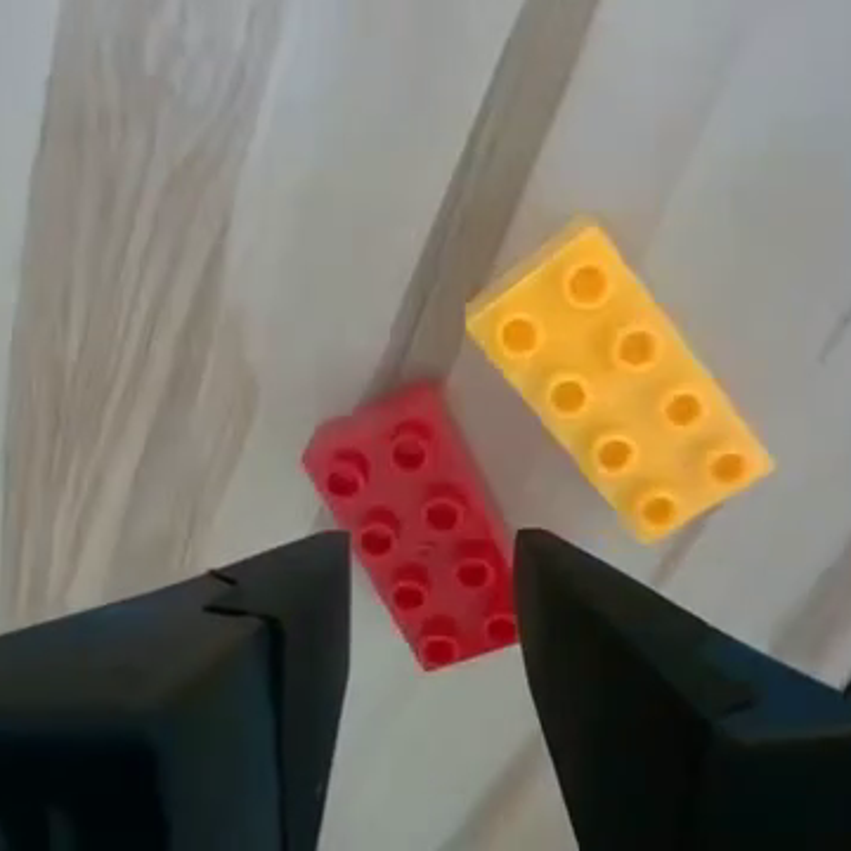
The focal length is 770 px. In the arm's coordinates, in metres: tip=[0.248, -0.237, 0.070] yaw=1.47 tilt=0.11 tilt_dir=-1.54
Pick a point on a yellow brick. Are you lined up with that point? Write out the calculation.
Yellow brick: at (618, 379)
Where the gripper would land: (439, 413)
Offset right in the image ~ 0.037 m
Offset up in the image ~ 0.009 m
Image right, in the arm's axes = (cos(yaw), sin(yaw)) = (cos(1.47), sin(1.47)) = (0.101, 0.995)
Image up, in the arm's axes = (-sin(yaw), cos(yaw)) = (-0.995, 0.101)
Move = offset right * image right + offset up * image up = 0.037 * (0.101, 0.995) + 0.009 * (-0.995, 0.101) = (-0.005, 0.038) m
New position = tip + move = (0.248, -0.237) + (-0.005, 0.038) = (0.243, -0.199) m
Length of the move = sqrt((-0.005)**2 + 0.038**2) = 0.038 m
Lined up (within 0.02 m)? 0.038 >= 0.02, so no
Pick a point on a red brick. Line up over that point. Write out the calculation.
Red brick: at (412, 533)
Where the gripper would land: (439, 413)
Offset right in the image ~ -0.005 m
Offset up in the image ~ -0.028 m
Image right, in the arm's axes = (cos(yaw), sin(yaw)) = (cos(1.47), sin(1.47)) = (0.101, 0.995)
Image up, in the arm's axes = (-sin(yaw), cos(yaw)) = (-0.995, 0.101)
Move = offset right * image right + offset up * image up = -0.005 * (0.101, 0.995) + (-0.028) * (-0.995, 0.101) = (0.027, -0.008) m
New position = tip + move = (0.248, -0.237) + (0.027, -0.008) = (0.275, -0.245) m
Length of the move = sqrt(0.027**2 + (-0.008)**2) = 0.028 m
Lined up already (within 0.02 m)? 0.028 >= 0.02, so no
